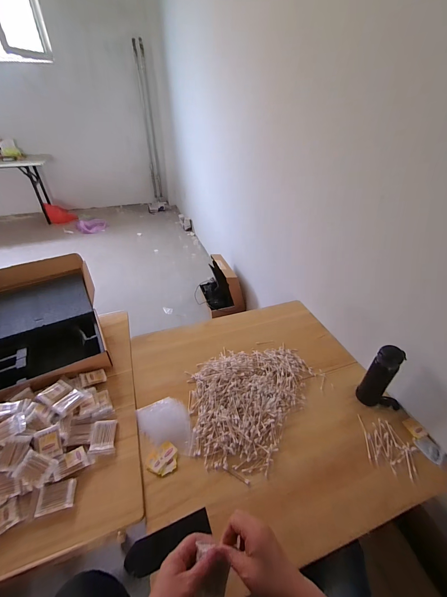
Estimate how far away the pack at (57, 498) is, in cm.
59.7
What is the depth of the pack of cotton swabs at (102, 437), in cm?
70.6
